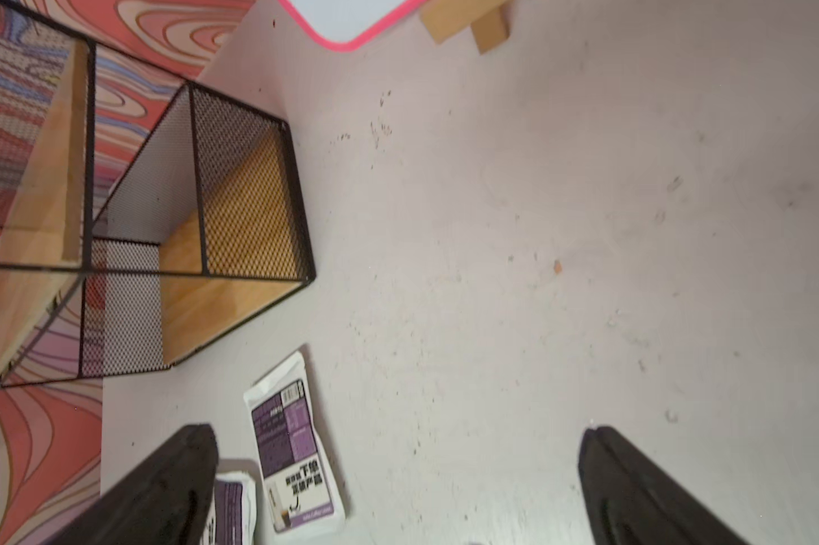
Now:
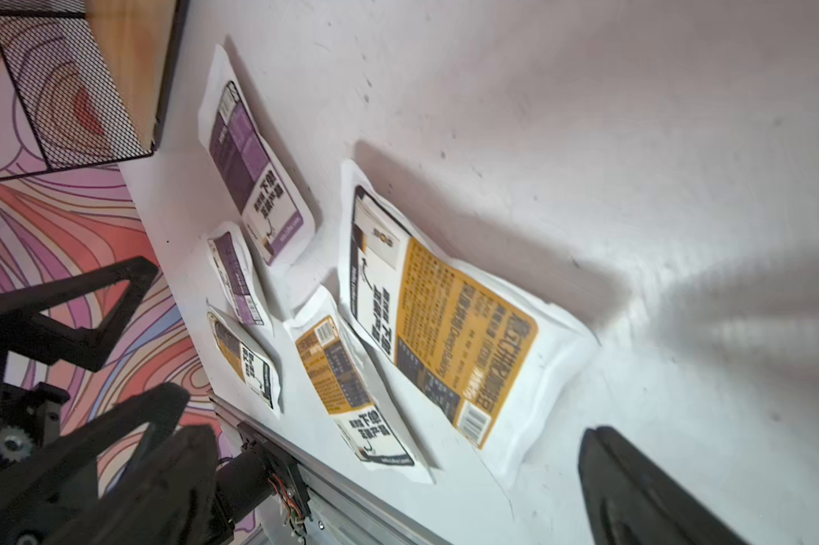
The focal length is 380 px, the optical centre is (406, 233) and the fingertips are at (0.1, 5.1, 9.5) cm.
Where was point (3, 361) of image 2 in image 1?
out of view
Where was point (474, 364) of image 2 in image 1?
out of view
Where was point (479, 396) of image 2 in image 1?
out of view
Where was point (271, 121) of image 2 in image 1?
[325, 418]
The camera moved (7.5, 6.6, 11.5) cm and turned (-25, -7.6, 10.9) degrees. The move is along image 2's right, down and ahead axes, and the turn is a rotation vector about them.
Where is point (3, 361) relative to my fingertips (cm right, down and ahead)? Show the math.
Match in image 1: out of view, so can't triangulate
Depth ≈ 20.2 cm
Right of the camera ≈ -21.5 cm
Down from the camera ≈ 6.4 cm
From the fingertips = (right, down, depth) − fingertips = (-21.5, 6.4, 20.2) − (0.1, 5.1, 9.5) = (-21.6, 1.3, 10.7) cm
Between the fingers? no
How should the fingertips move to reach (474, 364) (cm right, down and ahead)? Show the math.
Match in image 1: out of view, so can't triangulate
Depth ≈ 15.3 cm
Right of the camera ≈ 2.8 cm
Down from the camera ≈ 4.9 cm
From the fingertips = (right, down, depth) − fingertips = (2.8, 4.9, 15.3) − (0.1, 5.1, 9.5) = (2.7, -0.2, 5.8) cm
Between the fingers? no
